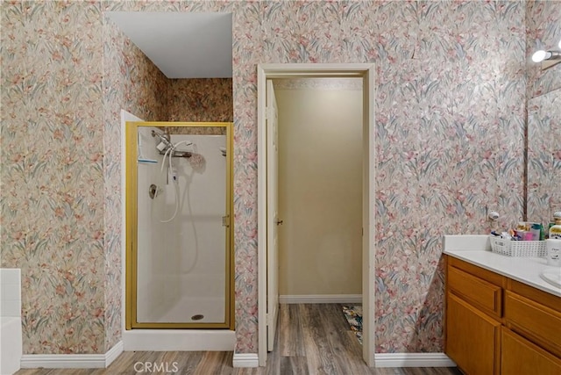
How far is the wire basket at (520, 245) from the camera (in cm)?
204.1
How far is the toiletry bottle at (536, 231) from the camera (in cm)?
207.4
